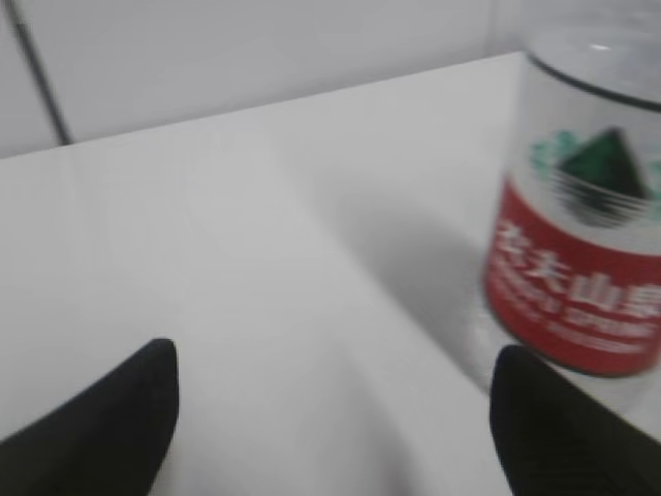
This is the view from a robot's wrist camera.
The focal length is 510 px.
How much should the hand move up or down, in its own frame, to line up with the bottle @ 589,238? 2.5 cm up
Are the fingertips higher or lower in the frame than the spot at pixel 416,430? Higher
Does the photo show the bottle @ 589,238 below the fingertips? No
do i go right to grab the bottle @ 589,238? Yes
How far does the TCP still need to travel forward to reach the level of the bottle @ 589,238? 2.0 cm
